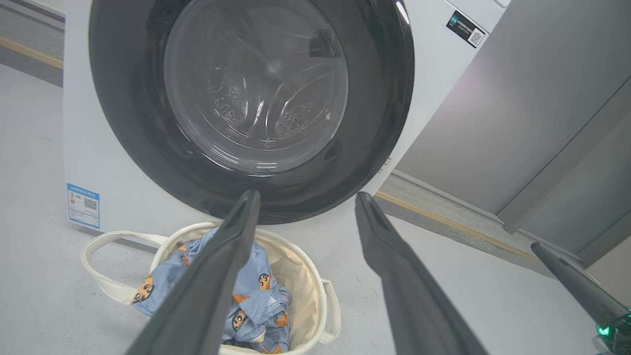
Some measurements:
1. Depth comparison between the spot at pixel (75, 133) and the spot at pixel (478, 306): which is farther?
The spot at pixel (478, 306).
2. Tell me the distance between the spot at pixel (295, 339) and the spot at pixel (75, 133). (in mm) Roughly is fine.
560mm.
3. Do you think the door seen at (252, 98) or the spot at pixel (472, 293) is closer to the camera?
The door seen at (252, 98).
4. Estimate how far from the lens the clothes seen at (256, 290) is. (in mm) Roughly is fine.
420mm.
